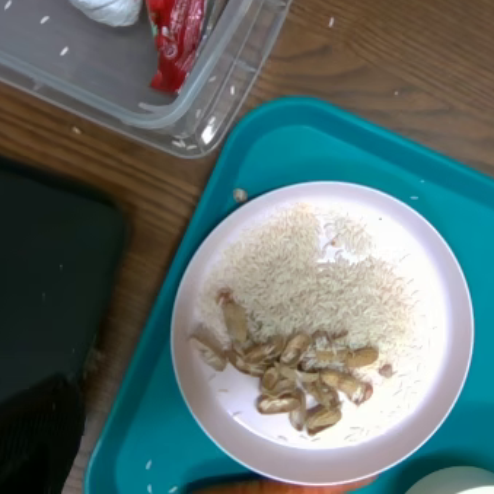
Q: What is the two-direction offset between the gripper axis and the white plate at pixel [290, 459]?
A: Move 1.2cm to the left and 18.5cm down.
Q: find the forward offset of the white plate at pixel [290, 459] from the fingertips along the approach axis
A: 13.2cm more.
